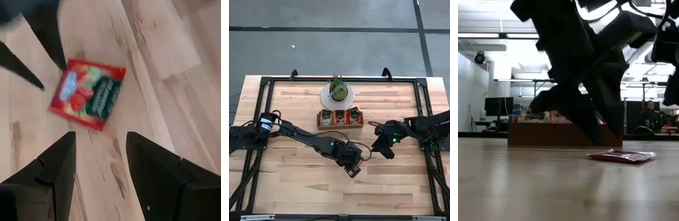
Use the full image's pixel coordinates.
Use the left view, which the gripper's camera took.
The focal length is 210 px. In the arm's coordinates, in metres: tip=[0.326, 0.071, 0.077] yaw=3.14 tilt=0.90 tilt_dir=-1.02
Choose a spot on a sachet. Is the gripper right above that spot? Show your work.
Sachet: pixel (89, 93)
Going straight down, the gripper lands at: (152, 157)
Error right in the image ≈ -0.054 m
Error up in the image ≈ 0.067 m
Image right, in the arm's axes = (cos(yaw), sin(yaw)) = (cos(3.14), sin(3.14)) = (-1.000, 0.002)
Image up, in the arm's axes = (-sin(yaw), cos(yaw)) = (-0.002, -1.000)
Move = error right * image right + error up * image up = -0.054 * (-1.000, 0.002) + 0.067 * (-0.002, -1.000) = (0.054, -0.067) m
Target = tip + move = (0.326, 0.071) + (0.054, -0.067) = (0.380, 0.004) m
Length of the move = sqrt(0.054^2 + (-0.067)^2) = 0.086 m
Lined up (within 0.02 m)? 0.086 >= 0.02, so no
